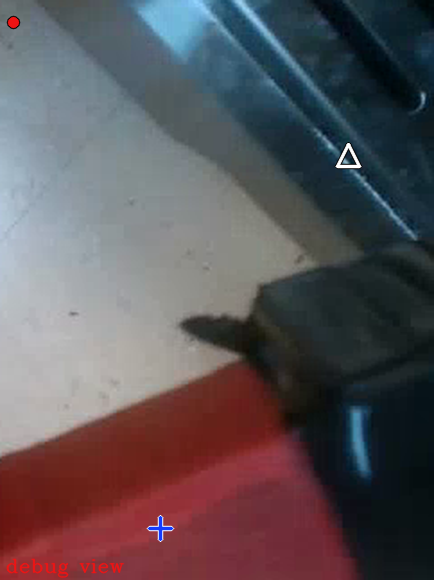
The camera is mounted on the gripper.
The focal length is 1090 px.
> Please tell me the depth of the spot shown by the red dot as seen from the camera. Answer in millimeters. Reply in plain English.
Measured from the camera, the spot shown by the red dot is 255 mm away.
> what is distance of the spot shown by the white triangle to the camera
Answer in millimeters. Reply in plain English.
The z-distance from the camera to the spot shown by the white triangle is 231 mm.
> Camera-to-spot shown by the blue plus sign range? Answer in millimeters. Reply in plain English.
The z-distance from the camera to the spot shown by the blue plus sign is 77 mm.
